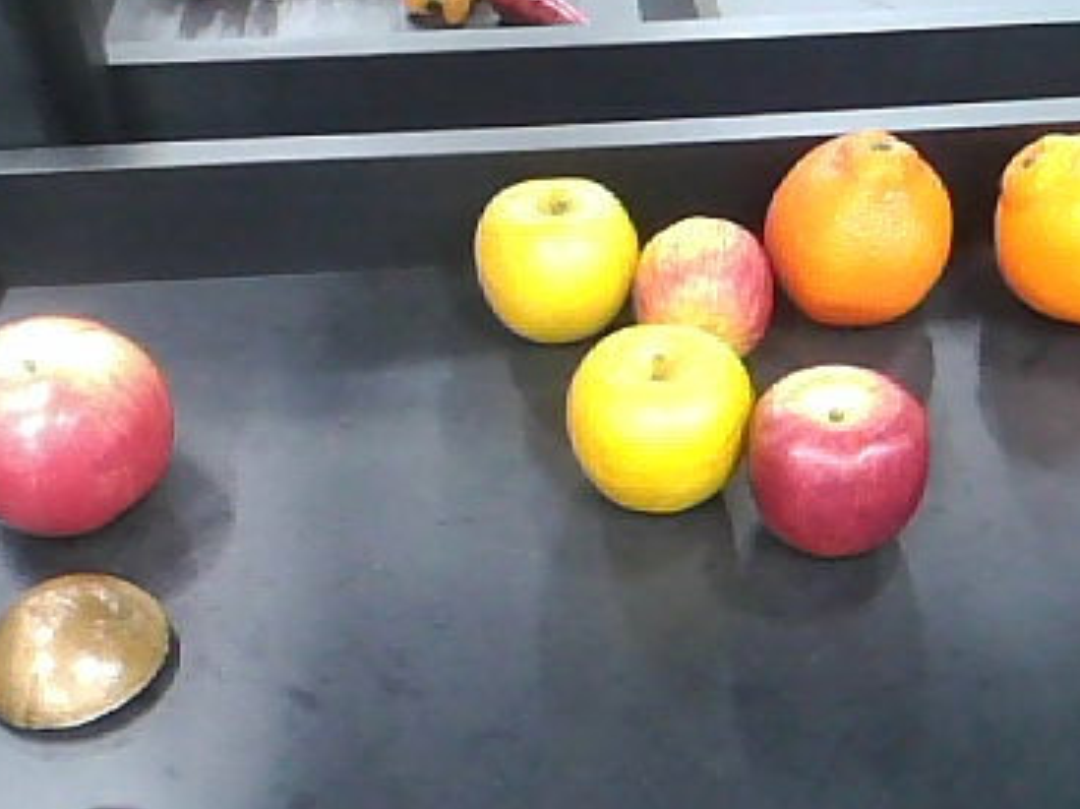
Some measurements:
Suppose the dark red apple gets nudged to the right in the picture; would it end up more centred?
no

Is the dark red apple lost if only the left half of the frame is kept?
yes

